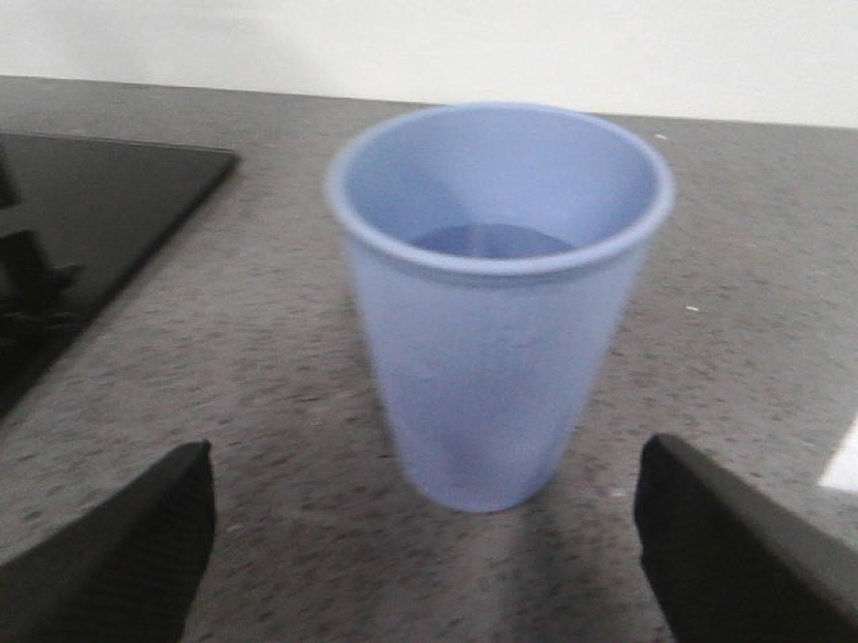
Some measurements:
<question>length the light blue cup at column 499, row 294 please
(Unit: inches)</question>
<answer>~4 in</answer>
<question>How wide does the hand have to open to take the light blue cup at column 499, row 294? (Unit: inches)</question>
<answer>~3 in</answer>
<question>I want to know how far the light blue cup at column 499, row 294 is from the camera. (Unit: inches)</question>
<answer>~5 in</answer>
